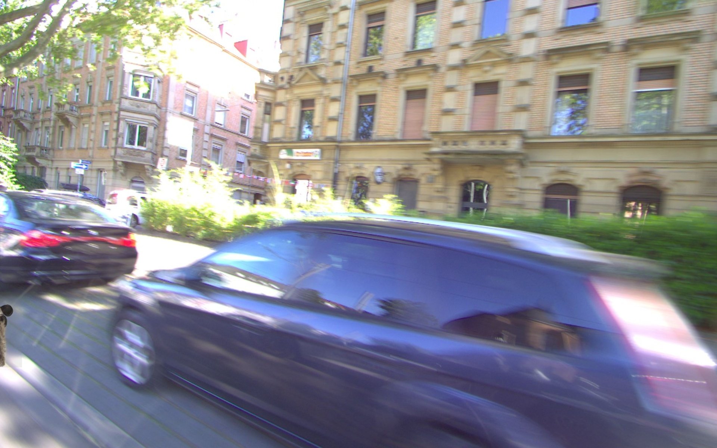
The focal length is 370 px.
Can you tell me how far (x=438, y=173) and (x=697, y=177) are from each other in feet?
26.3

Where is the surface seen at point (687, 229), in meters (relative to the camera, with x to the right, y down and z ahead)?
(6.00, -0.08, 6.75)

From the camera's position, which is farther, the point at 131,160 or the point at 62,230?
the point at 131,160

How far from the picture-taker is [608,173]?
12508mm

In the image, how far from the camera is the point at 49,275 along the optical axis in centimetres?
493

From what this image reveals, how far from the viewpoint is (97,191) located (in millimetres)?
29946

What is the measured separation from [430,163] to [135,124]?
77.8 ft

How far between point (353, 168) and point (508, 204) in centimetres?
730

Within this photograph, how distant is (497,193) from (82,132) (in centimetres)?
3464

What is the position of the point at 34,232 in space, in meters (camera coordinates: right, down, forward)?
(-4.30, -0.03, 4.86)

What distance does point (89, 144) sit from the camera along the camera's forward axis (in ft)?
101

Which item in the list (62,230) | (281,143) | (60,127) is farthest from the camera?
(60,127)

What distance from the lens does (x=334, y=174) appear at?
59.3 ft

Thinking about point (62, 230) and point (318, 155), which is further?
point (318, 155)

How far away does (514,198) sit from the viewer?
13.9m

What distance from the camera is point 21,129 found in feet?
123

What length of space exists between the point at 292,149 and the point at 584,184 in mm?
13299

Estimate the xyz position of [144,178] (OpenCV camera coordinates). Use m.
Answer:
(-16.99, -4.24, 29.06)

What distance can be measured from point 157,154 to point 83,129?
851 cm

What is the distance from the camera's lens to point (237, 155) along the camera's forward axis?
118 ft

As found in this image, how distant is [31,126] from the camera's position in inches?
1444

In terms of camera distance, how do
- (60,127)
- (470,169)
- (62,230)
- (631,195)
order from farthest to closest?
(60,127) → (470,169) → (631,195) → (62,230)

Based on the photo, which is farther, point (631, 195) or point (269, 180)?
point (269, 180)
